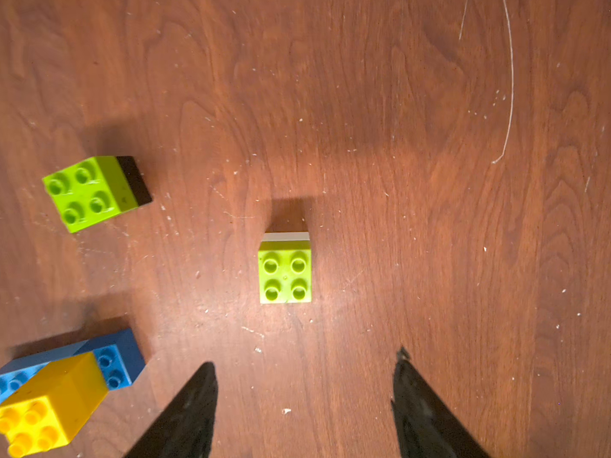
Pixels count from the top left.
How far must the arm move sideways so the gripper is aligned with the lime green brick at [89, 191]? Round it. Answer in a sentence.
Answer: The TCP must translate sideways to align with the lime green brick at [89, 191], by 14 centimeters left.
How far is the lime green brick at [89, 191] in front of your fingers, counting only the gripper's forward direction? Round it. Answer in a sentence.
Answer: To be level with the lime green brick at [89, 191], the gripper must still advance 10 centimeters.
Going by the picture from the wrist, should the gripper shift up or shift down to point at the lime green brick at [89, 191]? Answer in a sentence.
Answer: In image space, the end effector points at the lime green brick at [89, 191] after moving up.
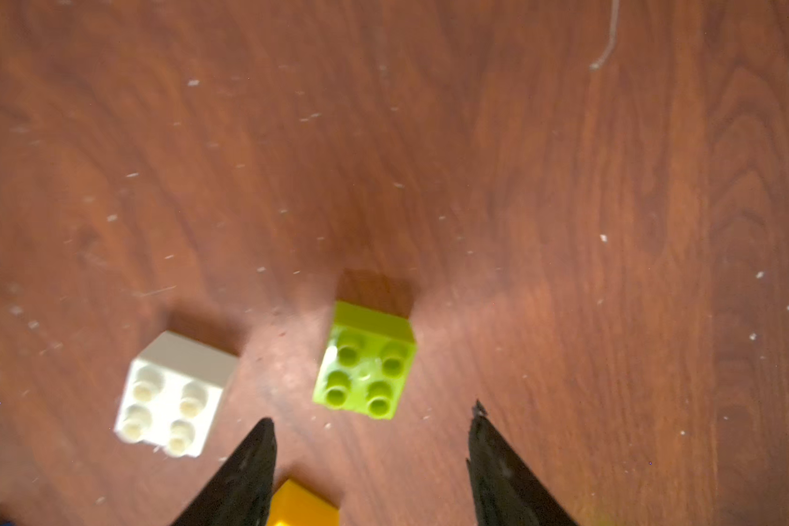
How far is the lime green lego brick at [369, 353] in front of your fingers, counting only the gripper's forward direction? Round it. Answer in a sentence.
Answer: To be level with the lime green lego brick at [369, 353], the gripper must still advance 2 centimeters.
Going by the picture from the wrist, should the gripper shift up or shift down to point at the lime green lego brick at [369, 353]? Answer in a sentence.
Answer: In image space, the end effector points at the lime green lego brick at [369, 353] after moving up.
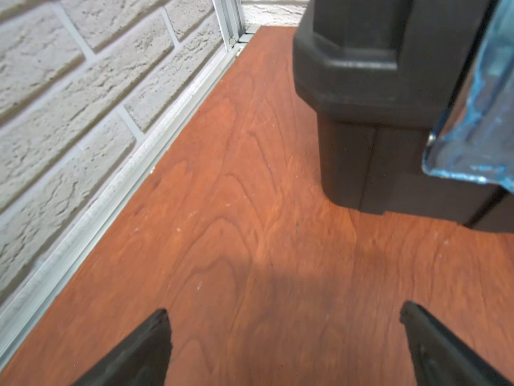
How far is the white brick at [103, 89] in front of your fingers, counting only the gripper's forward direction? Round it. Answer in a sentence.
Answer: To be level with the white brick at [103, 89], the gripper must still advance 20 centimeters.
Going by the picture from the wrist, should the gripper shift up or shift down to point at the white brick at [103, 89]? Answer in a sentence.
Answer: In image space, the end effector points at the white brick at [103, 89] after moving up.
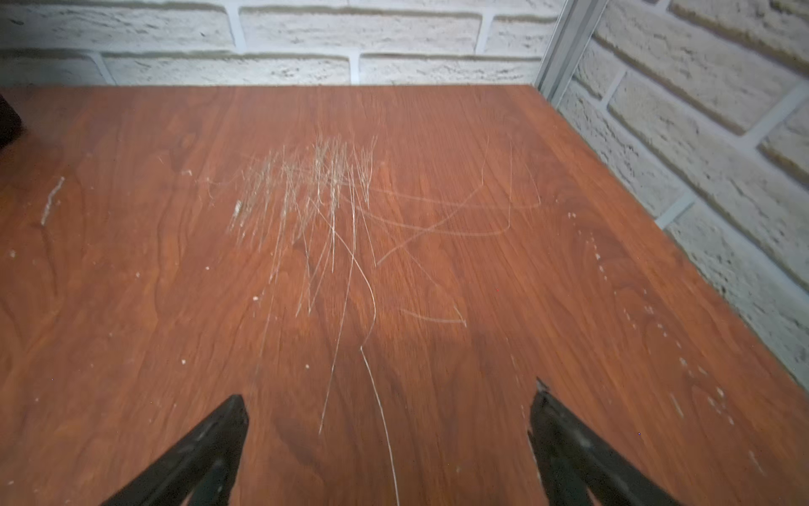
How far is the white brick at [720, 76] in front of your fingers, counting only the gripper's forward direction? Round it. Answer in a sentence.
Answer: To be level with the white brick at [720, 76], the gripper must still advance 20 centimeters.
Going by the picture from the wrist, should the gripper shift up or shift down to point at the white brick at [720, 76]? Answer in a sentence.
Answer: In image space, the end effector points at the white brick at [720, 76] after moving up.
